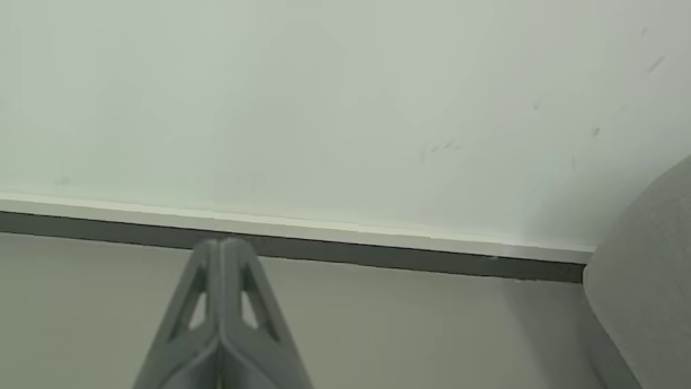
[request] Tell me if pixel (628,265) is nearer to the camera than 150 centimetres.
[reply] Yes.
[request] Can you tell how far pixel (419,271) is from the camera? Answer in cm. No need to be exact. Spell it out.
[reply] Eighty-four centimetres.
[request] Report the depth value at pixel (596,94). Answer in cm. No need to be exact. Spell it out.
[reply] Seventy-four centimetres.
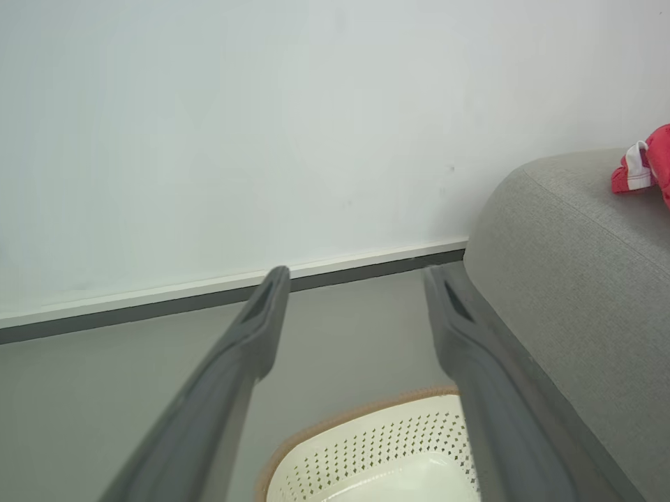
[request] Tell me if pixel (105,231) is nearer to the camera than 88 centimetres.
[reply] Yes.
[request] Can you tell how far pixel (526,267) is from the camera? Answer in cm. No need to be exact. Spell it out.
[reply] Forty-eight centimetres.
[request] Report the depth value at pixel (433,447). Answer in cm. No need to be exact. Spell it out.
[reply] Forty-six centimetres.
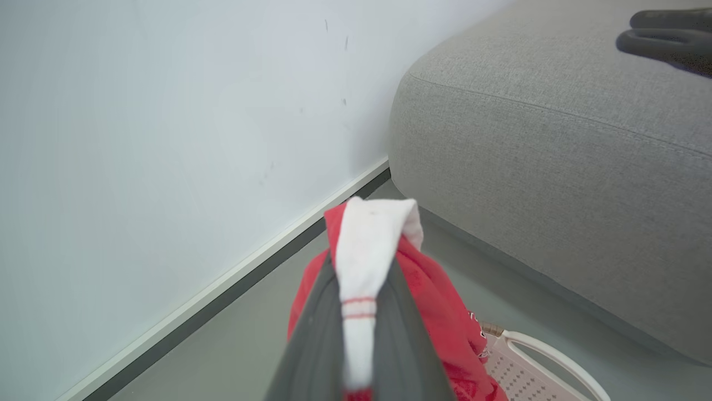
[request] Tell me if pixel (587,351) is nearer to the camera than 64 centimetres.
[reply] Yes.
[request] Can you tell how far pixel (128,218) is from the camera? Answer in cm. No need to be exact. Spell it out.
[reply] Thirty-five centimetres.
[request] Report the depth value at pixel (114,48). Answer in cm. No need to be exact. Spell it out.
[reply] Twenty-seven centimetres.
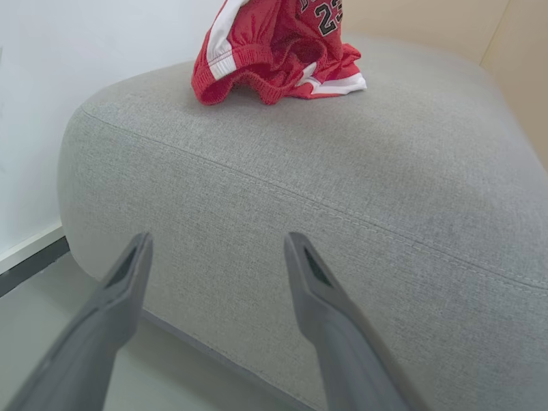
[request] Tell me if pixel (402,341) is nearer to the camera than 70 centimetres.
[reply] Yes.
[request] Can you tell how far pixel (350,334) is from the camera? Answer in cm. No need to be exact. Spell it out.
[reply] Eight centimetres.
[request] Report the depth value at pixel (297,347). Answer in cm. No need to be exact. Spell it out.
[reply] Thirty-one centimetres.
